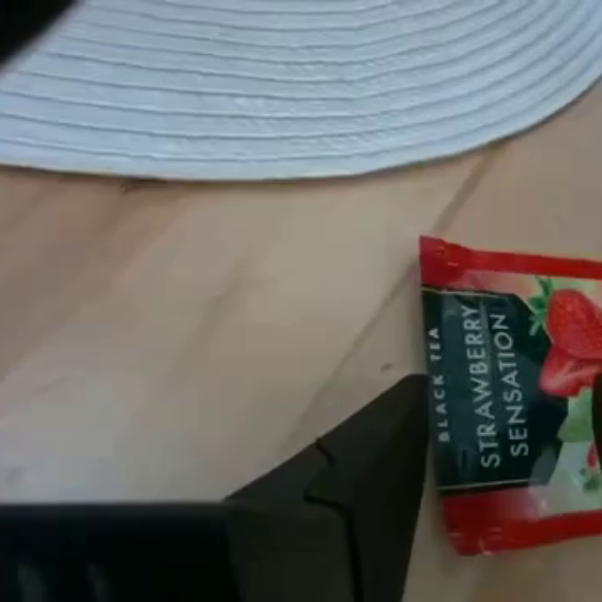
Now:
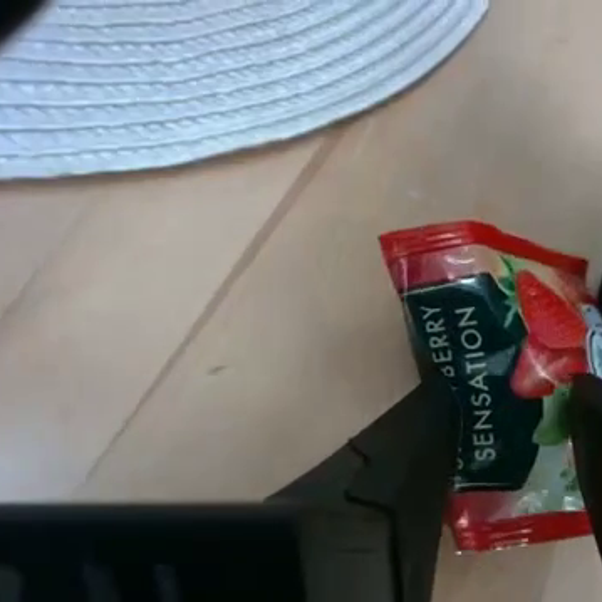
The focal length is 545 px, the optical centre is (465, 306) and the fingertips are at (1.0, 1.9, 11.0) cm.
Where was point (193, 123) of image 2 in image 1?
[372, 136]
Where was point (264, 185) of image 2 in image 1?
[430, 198]
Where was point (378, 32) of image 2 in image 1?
[532, 57]
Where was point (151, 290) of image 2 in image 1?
[335, 288]
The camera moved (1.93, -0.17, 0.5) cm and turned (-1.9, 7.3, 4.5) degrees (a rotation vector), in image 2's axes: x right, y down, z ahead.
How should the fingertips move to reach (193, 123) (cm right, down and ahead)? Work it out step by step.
In image 1: (372, 136)
Lens distortion: small
Without the rotation = (372, 136) rotated by (1.9, -7.3, -4.5) degrees = (283, 121)
Shift in x = 283 − 193 = 90 px
Pixels from centre = 283 − 465 = -182 px
Depth = (focal length × move right − pixels from centre × move ahead) / shift = (545 × 1.93 − (-182) × 0.5) / 90 = (1051.85 − (-91)) / 90 = 1142.85 / 90 = 12.7 cm
Right of the camera = (x − centre x) × depth / focal length = (193 − 465) × 12.7 / 545 = -6.3 cm
Down from the camera = (y − centre y) × depth / focal length = (123 − 306) × 12.7 / 545 = -4.3 cm
Offset = (right, down, depth) − fingertips = (-6.3, -4.3, 12.7) − (1.0, 1.9, 11.0) = (-7.3, -6.2, 1.7) cm
Between the fingers? no
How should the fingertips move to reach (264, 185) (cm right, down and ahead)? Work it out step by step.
In image 1: (430, 198)
Lens distortion: small
Without the rotation = (430, 198) rotated by (1.9, -7.3, -4.5) degrees = (349, 183)
Shift in x = 349 − 264 = 85 px
Pixels from centre = 349 − 465 = -116 px
Depth = (focal length × move right − pixels from centre × move ahead) / shift = (545 × 1.93 − (-116) × 0.5) / 85 = (1051.85 − (-58)) / 85 = 1109.85 / 85 = 13.1 cm
Right of the camera = (x − centre x) × depth / focal length = (264 − 465) × 13.1 / 545 = -4.8 cm
Down from the camera = (y − centre y) × depth / focal length = (185 − 306) × 13.1 / 545 = -2.9 cm
Offset = (right, down, depth) − fingertips = (-4.8, -2.9, 13.1) − (1.0, 1.9, 11.0) = (-5.8, -4.8, 2.1) cm
Between the fingers? no
